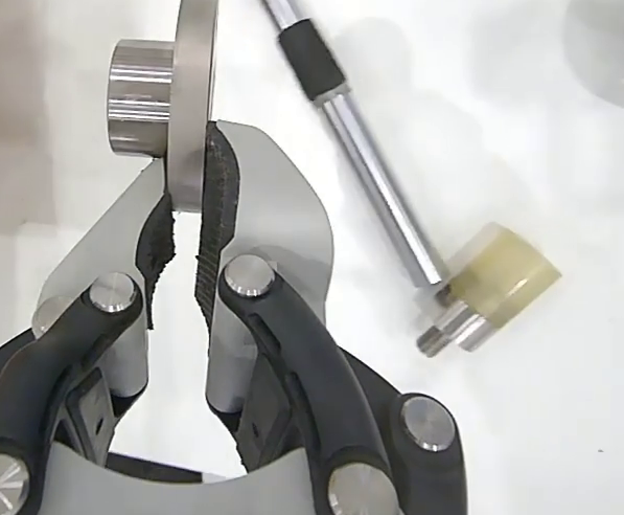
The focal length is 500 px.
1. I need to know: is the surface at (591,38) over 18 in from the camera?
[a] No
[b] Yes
[a]
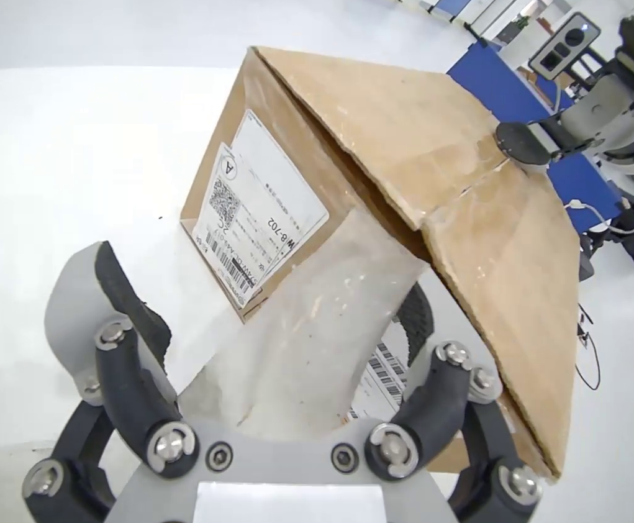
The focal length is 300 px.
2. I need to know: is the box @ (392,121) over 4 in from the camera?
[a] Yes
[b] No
[a]
